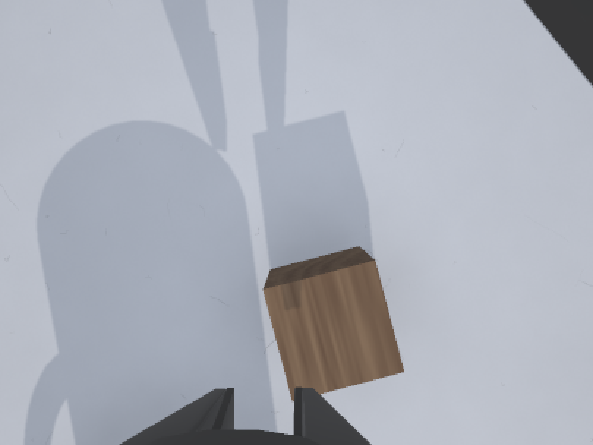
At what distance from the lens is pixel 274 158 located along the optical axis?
0.586 ft

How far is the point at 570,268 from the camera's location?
0.594 ft

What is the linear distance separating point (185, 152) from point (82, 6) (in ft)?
0.24

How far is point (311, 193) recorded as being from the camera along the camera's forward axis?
179mm

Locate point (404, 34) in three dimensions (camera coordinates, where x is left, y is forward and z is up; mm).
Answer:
(-45, 175, 78)

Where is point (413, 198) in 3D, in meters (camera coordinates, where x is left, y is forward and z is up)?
(-0.049, 0.179, 0.010)

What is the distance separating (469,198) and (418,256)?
3.2 cm

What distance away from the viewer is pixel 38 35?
176mm

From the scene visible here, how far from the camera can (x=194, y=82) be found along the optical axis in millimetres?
177

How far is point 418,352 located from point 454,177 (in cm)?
7.4

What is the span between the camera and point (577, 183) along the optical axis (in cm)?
17.9

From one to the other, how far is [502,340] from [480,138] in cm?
8.5

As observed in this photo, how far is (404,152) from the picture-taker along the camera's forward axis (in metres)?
0.18

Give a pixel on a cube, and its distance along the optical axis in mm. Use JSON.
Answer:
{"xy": [331, 322], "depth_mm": 144}

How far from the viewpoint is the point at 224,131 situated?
17.8cm
